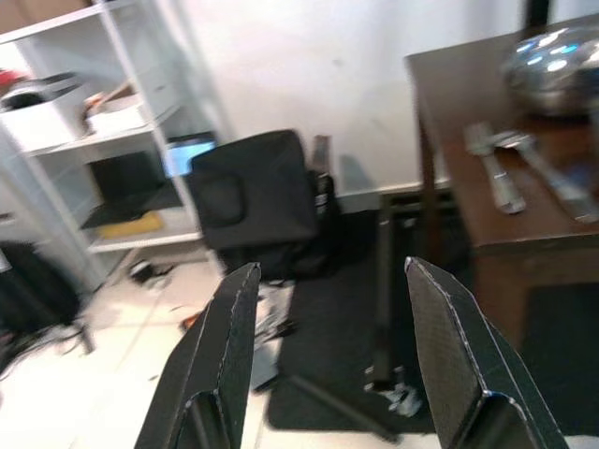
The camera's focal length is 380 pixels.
From the camera, how far is the spot at column 506, row 150, in cm?
Answer: 41.7 cm
Say the depth of the spot at column 451, row 385. In cm, please.
Answer: 7.7 cm
Does the gap between the lens and the spot at column 172, row 393 exceed 5 cm? True or false?
Answer: true
Please tell me the depth of the spot at column 116, row 102 as seen from the camera. In cm, please.
Answer: 114.5 cm
Checking: how far is the spot at column 299, row 340 from my camera right now, in cm?
Answer: 106.3 cm
please estimate depth for the spot at column 158, row 298
In cm, please.
Answer: 136.9 cm
Find the distance between the spot at column 554, row 229 and the camera. In cm, please.
Answer: 30.6 cm
